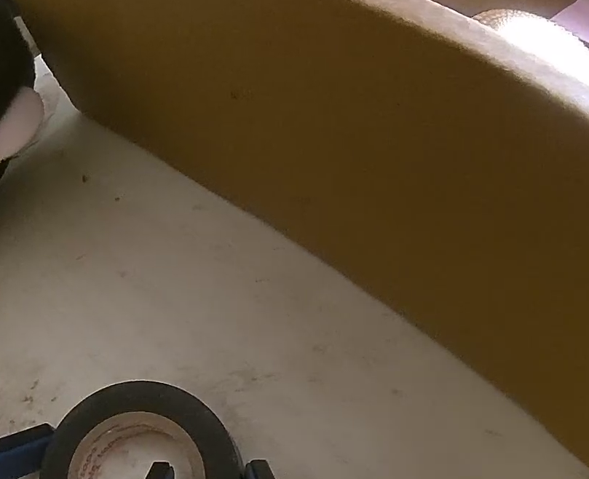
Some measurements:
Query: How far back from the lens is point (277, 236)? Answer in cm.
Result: 20.1 cm from the camera.
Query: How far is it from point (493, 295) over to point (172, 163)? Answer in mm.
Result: I get 138 mm.
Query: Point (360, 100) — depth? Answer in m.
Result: It's 0.117 m away.
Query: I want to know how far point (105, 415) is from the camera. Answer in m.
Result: I'd estimate 0.137 m.
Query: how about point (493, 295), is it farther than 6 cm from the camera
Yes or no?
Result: Yes
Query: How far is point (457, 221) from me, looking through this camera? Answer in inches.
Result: Depth: 4.9 in.
